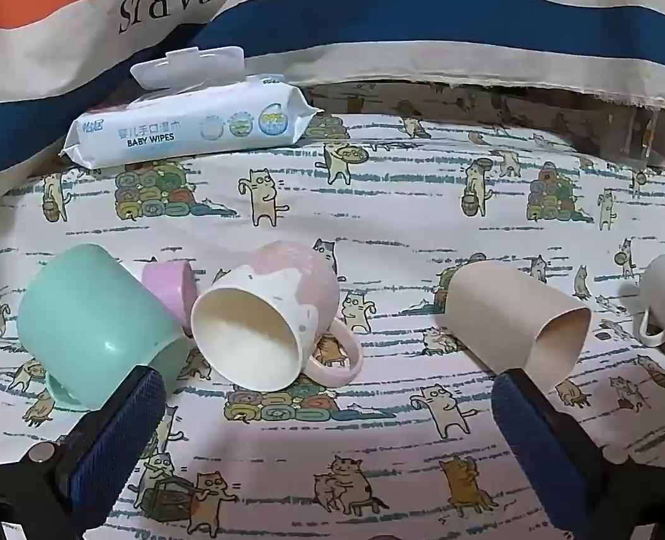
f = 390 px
Operator: Depth to the beige cup located at x=517, y=325, please. Report lengths in mm. Digits only.
Robot: 231
Operator: Estimate depth: point x=79, y=405. Report lengths in mm. Digits only.
Robot: 215
Operator: What is the distance between the small pink cup located at x=168, y=286 and the beige cup located at x=517, y=325, measured point to point? Report lengths in mm. Digits only.
Robot: 254
Operator: Point x=5, y=247: less than 150 millimeters from camera? Return a boolean.
Robot: False
Operator: What distance separates the teal cup located at x=89, y=325 from the camera? Report lengths in mm. Digits only.
Robot: 184
Operator: Would you say point x=416, y=296 is behind the small pink cup located at x=168, y=286, depth-wise, from the camera's view? Return a boolean.
Robot: True
Operator: nearer the camera? point x=514, y=518 or point x=560, y=101
Robot: point x=514, y=518
